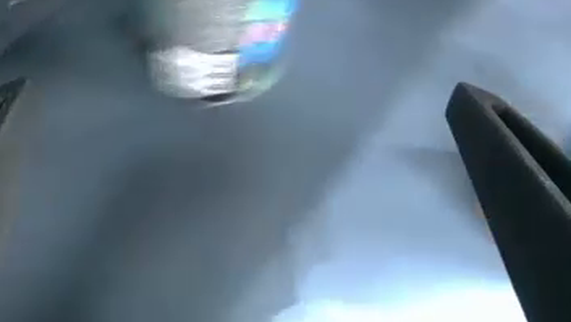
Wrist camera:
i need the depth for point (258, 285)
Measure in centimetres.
21.9 centimetres

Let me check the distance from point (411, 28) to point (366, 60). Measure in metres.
0.033 metres

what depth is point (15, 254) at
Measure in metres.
0.206 metres

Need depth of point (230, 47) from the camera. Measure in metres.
0.221 metres

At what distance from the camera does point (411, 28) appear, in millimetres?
280 millimetres

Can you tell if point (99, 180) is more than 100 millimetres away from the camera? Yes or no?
yes

